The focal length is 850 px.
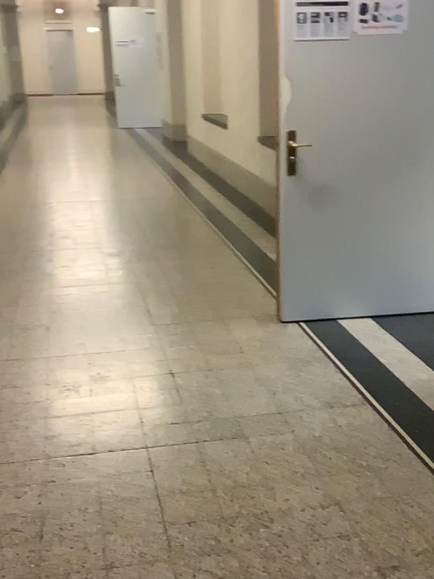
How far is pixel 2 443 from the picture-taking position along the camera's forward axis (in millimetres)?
3431

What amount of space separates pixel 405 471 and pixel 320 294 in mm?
1876

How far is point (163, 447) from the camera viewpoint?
3364mm

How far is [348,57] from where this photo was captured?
14.9ft

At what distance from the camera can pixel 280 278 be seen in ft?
15.8

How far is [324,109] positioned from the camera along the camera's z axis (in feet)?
15.0

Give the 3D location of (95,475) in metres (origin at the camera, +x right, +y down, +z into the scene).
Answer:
(-0.45, 0.69, 3.14)

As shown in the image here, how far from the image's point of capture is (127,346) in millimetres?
4502

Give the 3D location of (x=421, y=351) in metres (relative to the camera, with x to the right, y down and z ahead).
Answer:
(1.05, 0.32, 4.35)

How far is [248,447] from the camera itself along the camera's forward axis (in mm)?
3348

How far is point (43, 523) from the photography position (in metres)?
2.82

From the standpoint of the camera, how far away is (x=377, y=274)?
487 cm

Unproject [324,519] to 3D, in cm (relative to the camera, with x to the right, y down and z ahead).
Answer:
(36, 77, 279)
